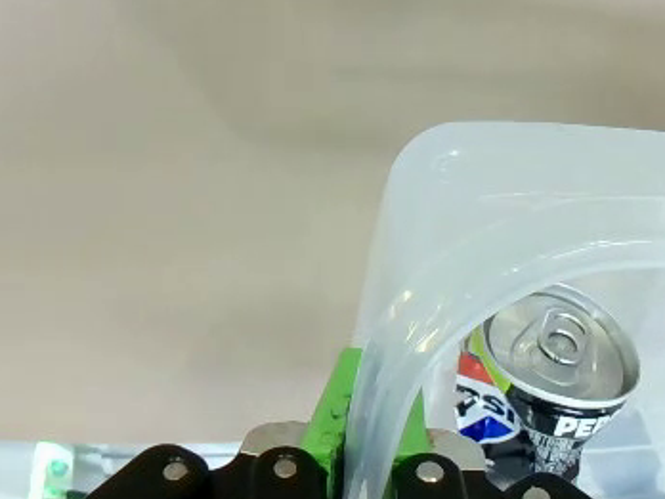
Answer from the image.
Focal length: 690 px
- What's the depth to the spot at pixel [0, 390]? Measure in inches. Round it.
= 15
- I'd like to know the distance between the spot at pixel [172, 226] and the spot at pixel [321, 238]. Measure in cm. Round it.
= 8
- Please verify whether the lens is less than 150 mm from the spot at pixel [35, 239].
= no
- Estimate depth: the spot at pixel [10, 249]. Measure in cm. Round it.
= 34
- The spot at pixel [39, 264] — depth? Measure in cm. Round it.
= 34
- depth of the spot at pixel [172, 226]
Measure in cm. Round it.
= 34
